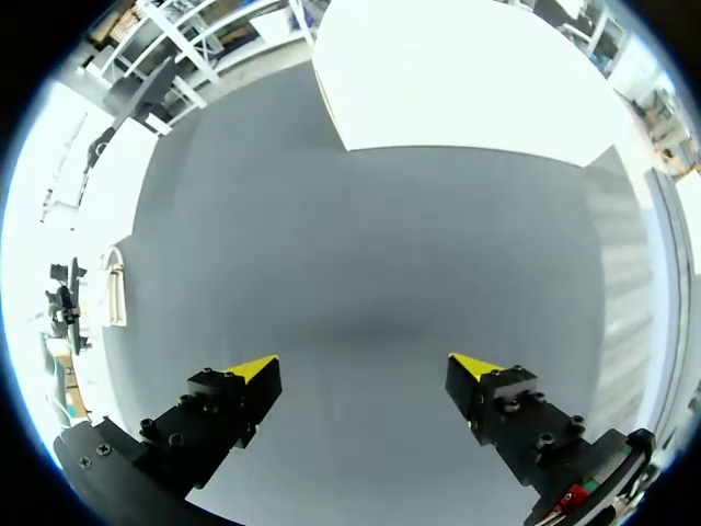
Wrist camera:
Q: What's the camera's distance to pixel (x=383, y=388)? [centimeters] Tell me briefly.
A: 22.2 centimetres.
Q: Camera-wise, pixel (x=322, y=207) or pixel (x=256, y=101), which is closer? Answer in a sentence.
A: Pixel (x=322, y=207) is in front.
Q: What's the distance from my viewpoint to pixel (x=336, y=87)? [centimeters] Answer in a sentence.
A: That's 16.6 centimetres.
Q: Please tell me the depth of pixel (x=240, y=102) as seen from the camera. [centimeters] Tell me briefly.
A: 33.1 centimetres, roughly.
Q: Give the depth of pixel (x=445, y=125) relative to the camera. [centimeters] Tell me briefly.
A: Estimated at 21.7 centimetres.
Q: Depth to pixel (x=532, y=247), please. [centimeters] Tell me briefly.
A: 21.4 centimetres, roughly.
Q: How far is pixel (x=336, y=87) from pixel (x=256, y=101)? [centimeters] Answer in a sentence.
A: I get 28.0 centimetres.
Q: What's the distance between pixel (x=383, y=388) and pixel (x=532, y=247)? [centimeters] Tell me briefly.
A: approx 23.1 centimetres
